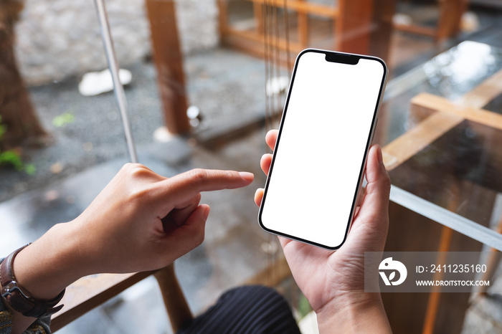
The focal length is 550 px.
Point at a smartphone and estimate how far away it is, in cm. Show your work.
Pixel: (323, 146)
Opposite edges: (300, 241), (346, 53)
Size in the image = √((346 − 300)² + (241 − 53)²) = 194 px
Actual size ≈ 14.3 cm
Depth = focal length × actual size / size in the image = 550 × 14.3 / 194 = 40.5 cm
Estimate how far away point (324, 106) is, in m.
0.413
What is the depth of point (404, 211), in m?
0.481
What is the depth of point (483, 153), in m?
0.540
